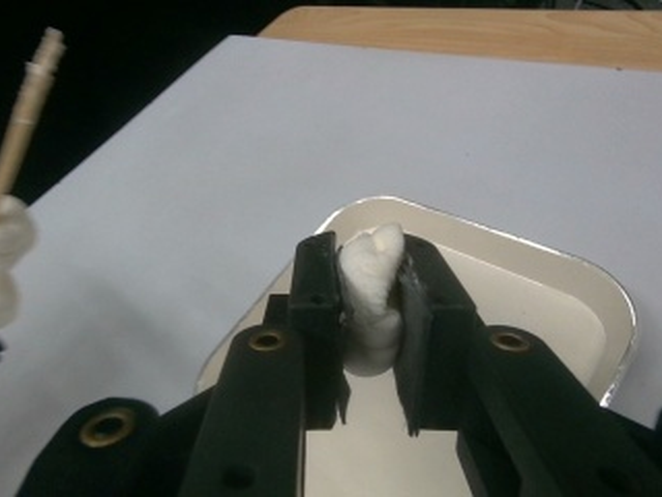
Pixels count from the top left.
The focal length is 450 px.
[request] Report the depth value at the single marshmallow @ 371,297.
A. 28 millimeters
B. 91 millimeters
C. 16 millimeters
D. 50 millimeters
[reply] B. 91 millimeters
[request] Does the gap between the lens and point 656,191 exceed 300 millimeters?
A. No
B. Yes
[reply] A. No
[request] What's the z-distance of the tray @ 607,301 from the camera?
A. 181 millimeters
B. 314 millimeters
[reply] A. 181 millimeters
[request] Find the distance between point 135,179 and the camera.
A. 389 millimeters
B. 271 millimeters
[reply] A. 389 millimeters
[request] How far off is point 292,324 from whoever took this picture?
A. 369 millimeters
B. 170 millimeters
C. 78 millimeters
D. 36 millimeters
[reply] C. 78 millimeters
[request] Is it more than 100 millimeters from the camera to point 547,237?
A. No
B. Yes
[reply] B. Yes
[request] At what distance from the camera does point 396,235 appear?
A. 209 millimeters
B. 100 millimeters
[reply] B. 100 millimeters
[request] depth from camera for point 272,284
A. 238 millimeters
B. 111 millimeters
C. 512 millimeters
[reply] A. 238 millimeters
